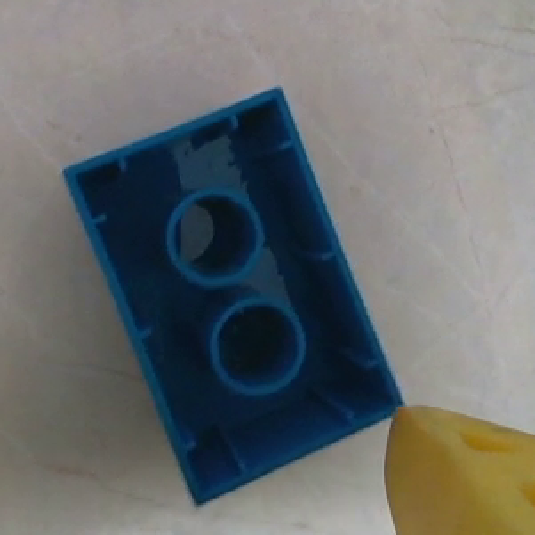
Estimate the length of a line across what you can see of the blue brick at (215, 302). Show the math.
Real size ≈ 3.0 cm
Edges: (130, 336), (342, 254)
Size in the image = √((342 - 130)² + (336 - 254)²) = 227 px
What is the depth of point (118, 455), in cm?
11.2
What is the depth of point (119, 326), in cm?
11.3
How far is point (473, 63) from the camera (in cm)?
12.3
